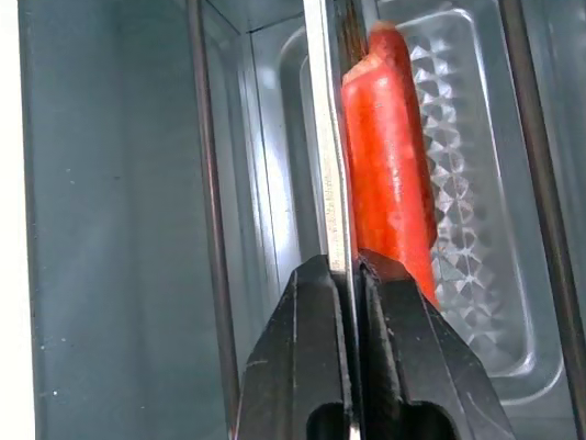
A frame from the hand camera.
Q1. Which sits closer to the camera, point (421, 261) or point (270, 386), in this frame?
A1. Point (270, 386).

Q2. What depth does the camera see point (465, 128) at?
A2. ~0.225 metres.

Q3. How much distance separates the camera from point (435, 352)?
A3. ~0.062 metres.

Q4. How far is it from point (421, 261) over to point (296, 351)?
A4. ~0.049 metres.

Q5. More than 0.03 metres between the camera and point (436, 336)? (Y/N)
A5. Y.

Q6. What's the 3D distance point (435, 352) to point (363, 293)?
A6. ~0.018 metres.

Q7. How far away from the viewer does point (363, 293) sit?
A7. ~0.077 metres.

